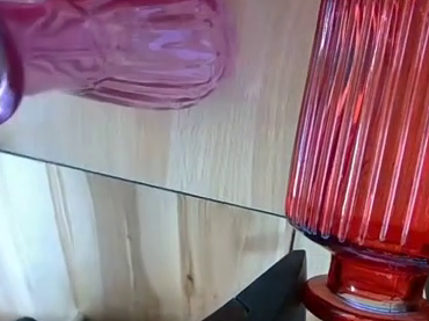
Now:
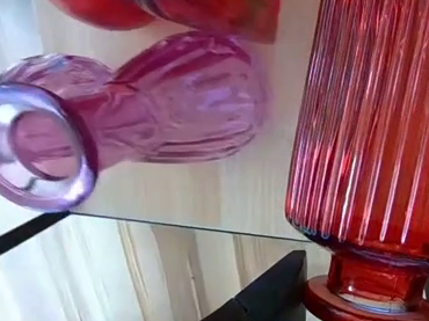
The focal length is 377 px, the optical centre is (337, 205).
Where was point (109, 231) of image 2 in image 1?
[36, 173]
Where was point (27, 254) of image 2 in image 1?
out of view
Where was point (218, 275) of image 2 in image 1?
[157, 236]
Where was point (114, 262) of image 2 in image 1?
[39, 209]
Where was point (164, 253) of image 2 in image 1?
[98, 206]
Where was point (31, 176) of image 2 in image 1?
out of view
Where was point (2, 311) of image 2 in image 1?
out of view
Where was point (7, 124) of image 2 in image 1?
out of view
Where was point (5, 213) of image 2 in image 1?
out of view
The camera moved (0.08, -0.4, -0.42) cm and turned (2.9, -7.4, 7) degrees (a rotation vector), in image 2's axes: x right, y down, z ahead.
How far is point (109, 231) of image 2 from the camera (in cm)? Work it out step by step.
Same point in image 1: (36, 173)
Lens distortion: too large to triangulate
Depth by eye ≈ 32.2 cm
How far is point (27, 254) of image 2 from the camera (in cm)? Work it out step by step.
Same point in image 1: out of view, so can't triangulate
Depth by eye ≈ 33.4 cm
